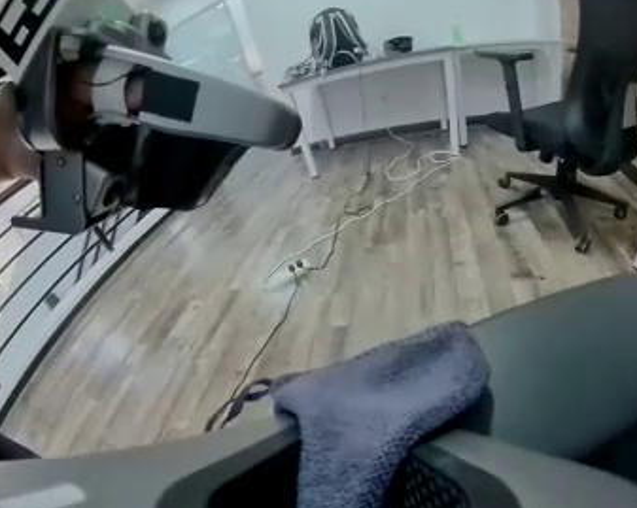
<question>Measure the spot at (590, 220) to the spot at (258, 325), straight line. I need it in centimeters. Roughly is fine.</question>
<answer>It comes to 157 centimeters.</answer>
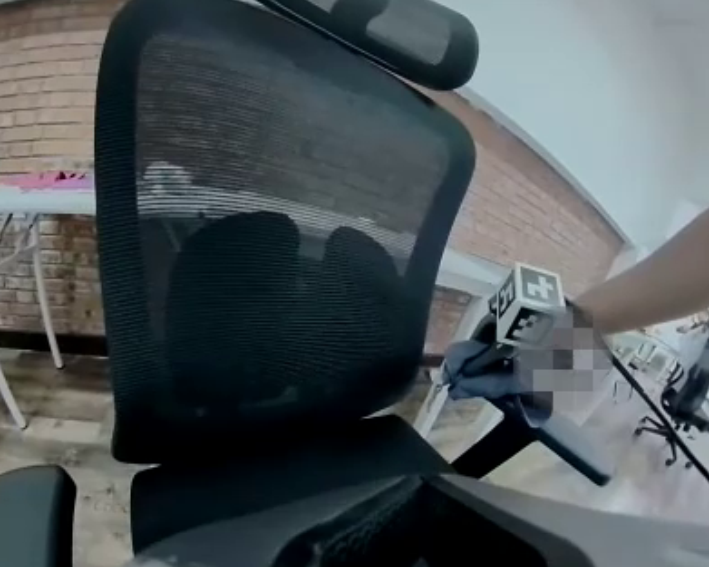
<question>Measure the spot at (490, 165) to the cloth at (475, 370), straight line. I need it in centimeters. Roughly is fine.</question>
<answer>It comes to 124 centimeters.</answer>
